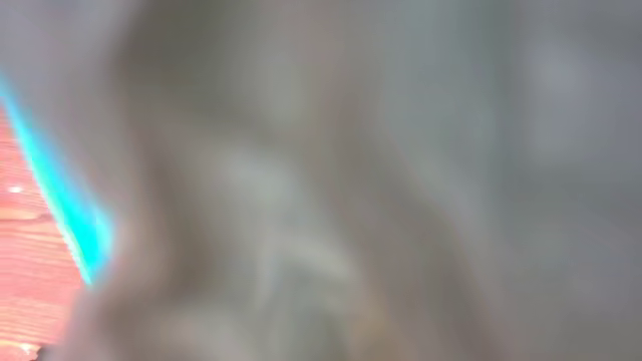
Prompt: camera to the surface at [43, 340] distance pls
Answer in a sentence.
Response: The z-distance from the camera to the surface at [43, 340] is 0.354m.

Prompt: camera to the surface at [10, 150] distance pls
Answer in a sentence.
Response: The z-distance from the camera to the surface at [10, 150] is 0.227m.

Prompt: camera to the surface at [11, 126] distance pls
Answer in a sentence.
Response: The z-distance from the camera to the surface at [11, 126] is 0.216m.

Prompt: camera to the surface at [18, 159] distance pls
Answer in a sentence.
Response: The z-distance from the camera to the surface at [18, 159] is 0.230m.

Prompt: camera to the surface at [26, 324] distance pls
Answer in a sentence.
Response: The z-distance from the camera to the surface at [26, 324] is 0.340m.

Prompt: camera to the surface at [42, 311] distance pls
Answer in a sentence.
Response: The z-distance from the camera to the surface at [42, 311] is 0.326m.

